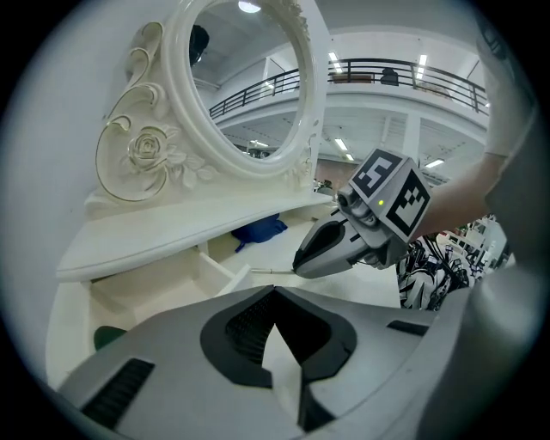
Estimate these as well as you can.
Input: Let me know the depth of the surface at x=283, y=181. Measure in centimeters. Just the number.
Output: 44
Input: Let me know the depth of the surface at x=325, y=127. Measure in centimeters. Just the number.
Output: 309
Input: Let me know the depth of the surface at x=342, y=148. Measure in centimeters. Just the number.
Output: 407
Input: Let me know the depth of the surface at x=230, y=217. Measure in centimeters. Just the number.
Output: 19
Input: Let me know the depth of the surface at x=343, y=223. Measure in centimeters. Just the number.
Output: 17
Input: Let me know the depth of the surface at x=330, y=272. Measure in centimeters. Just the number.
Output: 15
